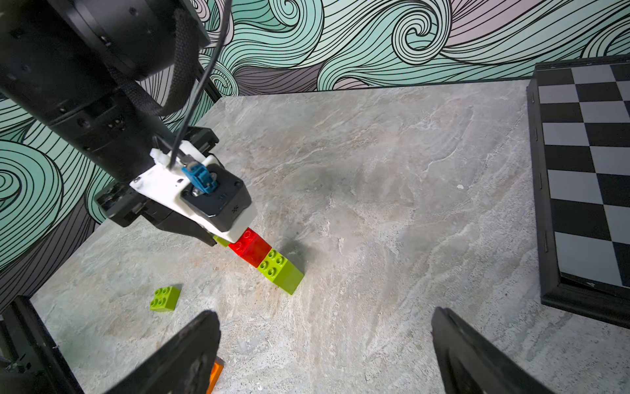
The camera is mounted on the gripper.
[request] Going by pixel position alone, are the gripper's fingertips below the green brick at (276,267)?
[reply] yes
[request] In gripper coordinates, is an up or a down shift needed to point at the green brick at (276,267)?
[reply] down
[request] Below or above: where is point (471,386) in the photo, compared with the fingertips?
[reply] below
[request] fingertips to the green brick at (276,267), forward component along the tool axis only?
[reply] 154 mm
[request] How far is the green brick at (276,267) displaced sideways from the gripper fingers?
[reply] 59 mm left
